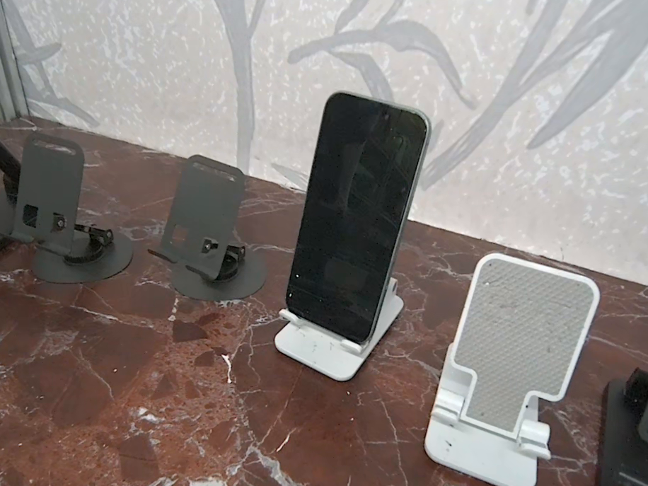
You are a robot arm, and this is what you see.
Q: real length of the white phone stand seen at (530, 308) (inches)?
A: 4.8
